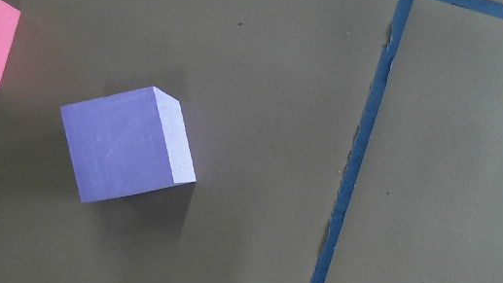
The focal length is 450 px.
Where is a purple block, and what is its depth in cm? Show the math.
Location: (126, 137)
Edge pixels: (71, 155), (184, 131)
Size in pixels = √((184 − 71)² + (155 − 131)²) = 116 px
Physical size ≈ 7.5 cm
Distance = focal length × physical size ÷ size in pixels = 450 × 7.5 ÷ 116 = 29.1 cm
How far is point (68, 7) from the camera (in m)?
0.33
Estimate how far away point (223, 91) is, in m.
0.33
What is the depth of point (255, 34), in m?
0.33
